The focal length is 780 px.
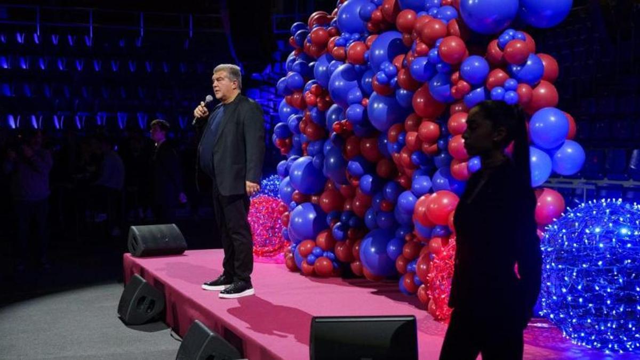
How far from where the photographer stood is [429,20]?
4277mm

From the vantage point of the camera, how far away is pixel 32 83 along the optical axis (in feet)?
47.7

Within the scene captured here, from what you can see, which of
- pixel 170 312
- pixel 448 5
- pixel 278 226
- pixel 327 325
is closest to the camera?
pixel 327 325

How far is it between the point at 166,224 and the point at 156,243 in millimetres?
862

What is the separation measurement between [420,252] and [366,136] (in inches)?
34.8

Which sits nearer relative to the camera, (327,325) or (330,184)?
(327,325)

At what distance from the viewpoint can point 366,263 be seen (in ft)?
16.6

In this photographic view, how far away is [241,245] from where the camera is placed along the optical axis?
458 centimetres

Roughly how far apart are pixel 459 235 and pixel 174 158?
5337mm

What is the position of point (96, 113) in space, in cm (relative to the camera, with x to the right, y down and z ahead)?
(-413, -123, 1445)

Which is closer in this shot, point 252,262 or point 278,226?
point 252,262

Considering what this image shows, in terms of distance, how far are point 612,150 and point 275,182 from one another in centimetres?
425

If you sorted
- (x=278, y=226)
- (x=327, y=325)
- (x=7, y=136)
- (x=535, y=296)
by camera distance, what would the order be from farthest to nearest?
(x=7, y=136) > (x=278, y=226) > (x=327, y=325) > (x=535, y=296)

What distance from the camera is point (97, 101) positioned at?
14.6 m

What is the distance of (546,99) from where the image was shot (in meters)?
4.05

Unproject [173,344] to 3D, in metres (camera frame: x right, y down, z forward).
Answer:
(-0.93, 1.04, 4.93)

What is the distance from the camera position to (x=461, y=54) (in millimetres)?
4090

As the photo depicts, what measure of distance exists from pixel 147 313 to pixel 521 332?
3.59m

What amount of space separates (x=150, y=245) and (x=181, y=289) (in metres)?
1.49

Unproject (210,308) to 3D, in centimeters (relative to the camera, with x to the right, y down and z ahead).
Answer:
(-62, 73, 446)

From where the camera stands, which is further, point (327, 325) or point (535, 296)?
point (327, 325)

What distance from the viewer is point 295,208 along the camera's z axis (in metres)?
5.80

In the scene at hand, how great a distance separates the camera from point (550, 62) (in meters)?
4.18
